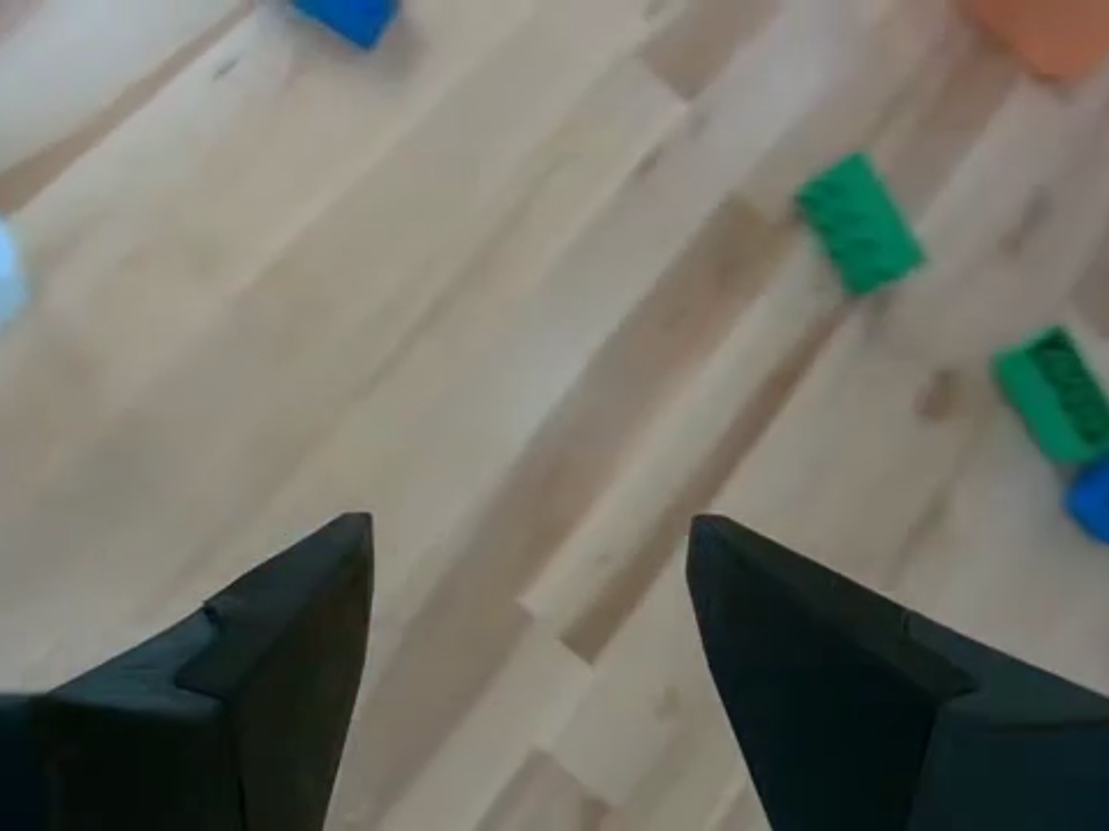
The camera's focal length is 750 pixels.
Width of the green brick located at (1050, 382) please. Roughly 3.9 cm
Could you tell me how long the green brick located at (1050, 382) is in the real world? Roughly 6.6 cm
